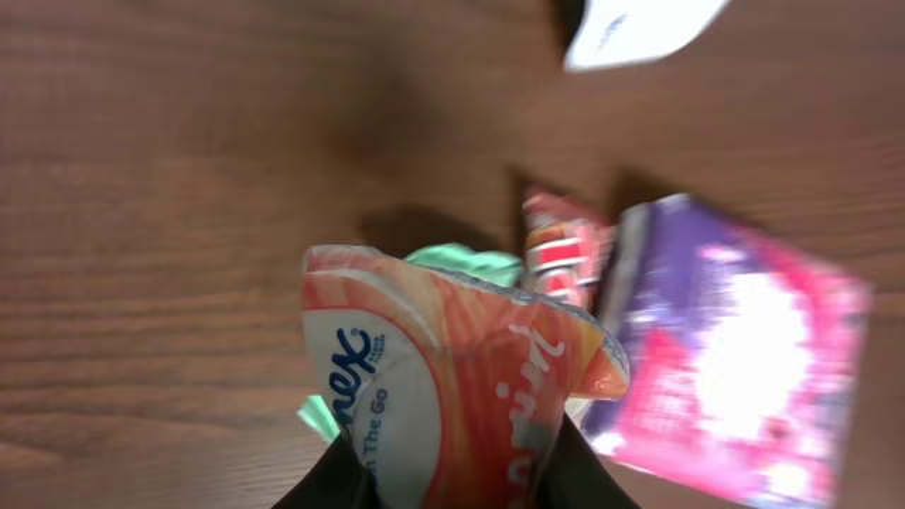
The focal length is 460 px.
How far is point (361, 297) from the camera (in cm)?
7.4
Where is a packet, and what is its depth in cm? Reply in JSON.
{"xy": [450, 355], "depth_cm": 7.0}
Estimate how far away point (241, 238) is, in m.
0.237
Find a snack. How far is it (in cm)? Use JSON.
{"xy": [733, 313], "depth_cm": 21.7}
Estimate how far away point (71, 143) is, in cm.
22.7
